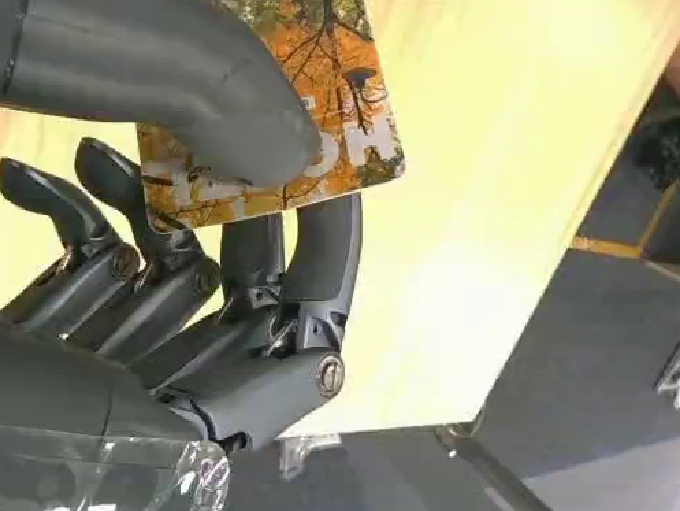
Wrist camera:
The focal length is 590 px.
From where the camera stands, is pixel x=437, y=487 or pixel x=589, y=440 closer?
Pixel x=437, y=487
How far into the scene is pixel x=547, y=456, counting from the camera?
About 282.5 cm
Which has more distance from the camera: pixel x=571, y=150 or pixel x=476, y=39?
Pixel x=571, y=150
